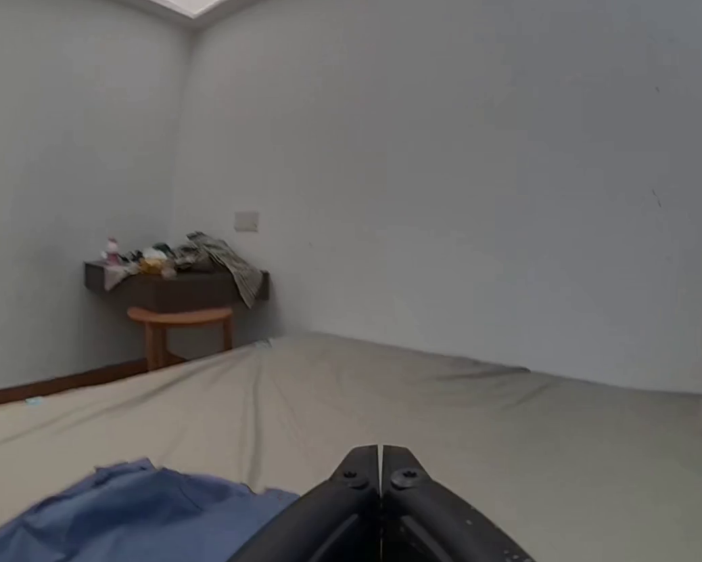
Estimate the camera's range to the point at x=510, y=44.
46.8 inches or so.

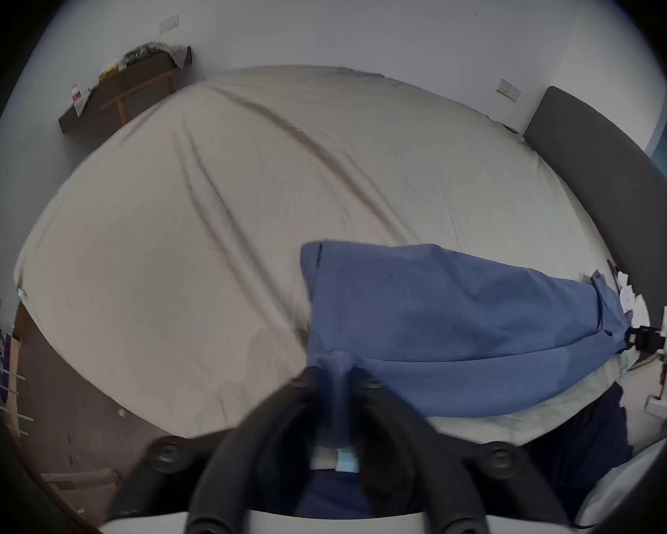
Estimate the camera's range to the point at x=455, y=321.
6.0 inches or so.

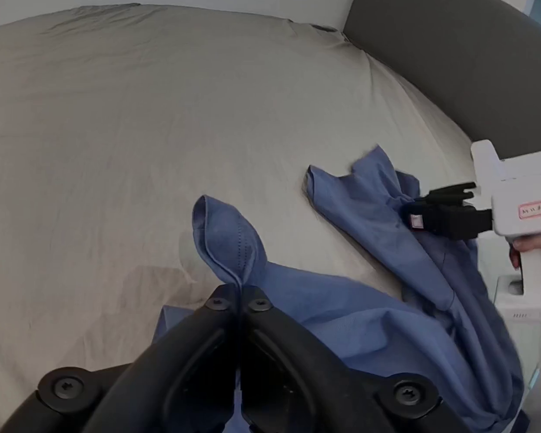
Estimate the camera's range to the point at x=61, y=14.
18.9 inches or so.

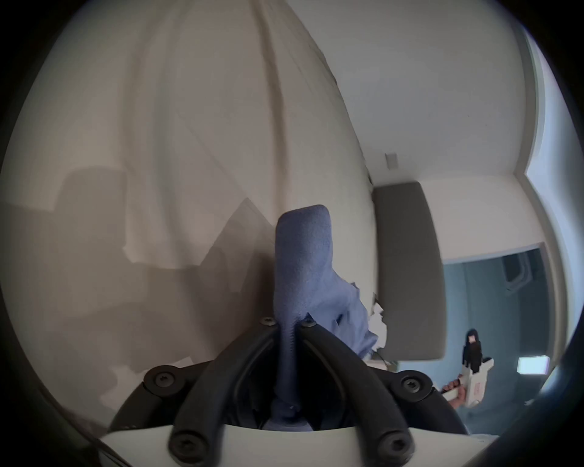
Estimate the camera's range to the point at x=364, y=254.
29.0 inches or so.

